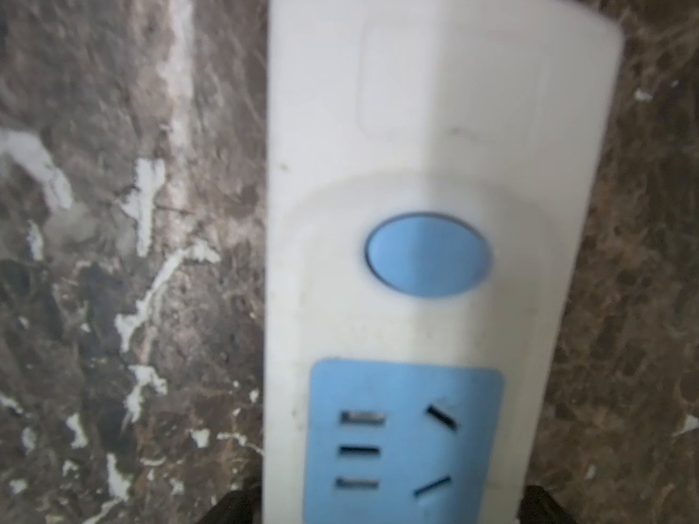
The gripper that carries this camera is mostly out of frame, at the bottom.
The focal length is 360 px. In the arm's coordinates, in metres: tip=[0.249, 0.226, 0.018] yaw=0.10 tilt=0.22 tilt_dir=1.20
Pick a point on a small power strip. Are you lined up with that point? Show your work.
Small power strip: pixel (431, 126)
Where the gripper would land: (380, 506)
Offset right in the image ~ 0.005 m
Offset up in the image ~ 0.084 m
Image right, in the arm's axes = (cos(yaw), sin(yaw)) = (cos(0.10), sin(0.10)) = (0.995, 0.100)
Image up, in the arm's axes = (-sin(yaw), cos(yaw)) = (-0.100, 0.995)
Move = offset right * image right + offset up * image up = 0.005 * (0.995, 0.100) + 0.084 * (-0.100, 0.995) = (-0.003, 0.084) m
New position = tip + move = (0.249, 0.226) + (-0.003, 0.084) = (0.246, 0.310) m
Distance to move = sqrt((-0.003)**2 + 0.084**2) = 0.084 m
Lined up (within 0.02 m)? 0.084 >= 0.02, so no
